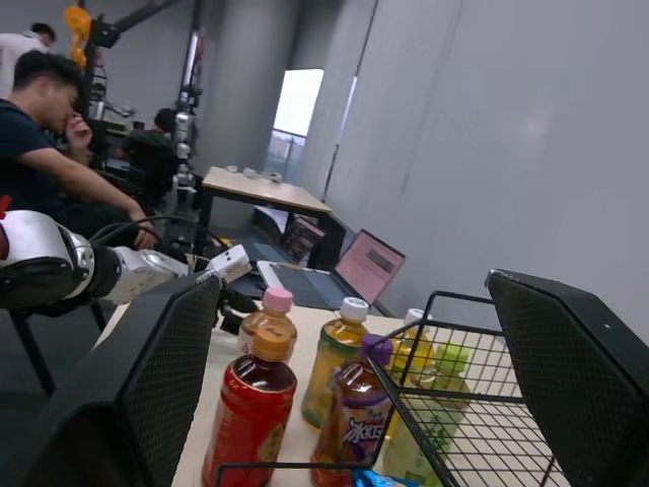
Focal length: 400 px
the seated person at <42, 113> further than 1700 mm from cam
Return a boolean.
False
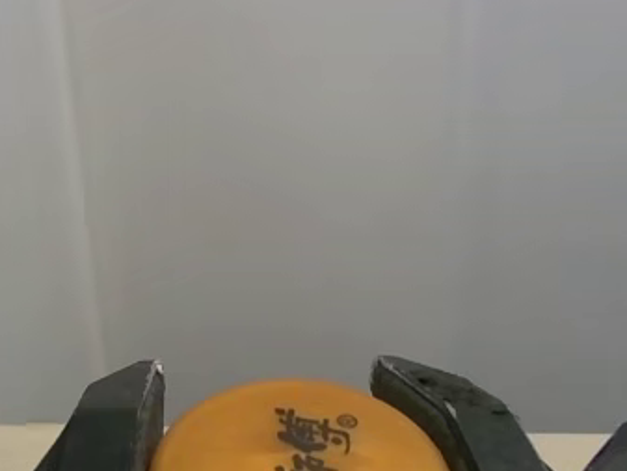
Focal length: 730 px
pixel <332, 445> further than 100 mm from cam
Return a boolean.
False
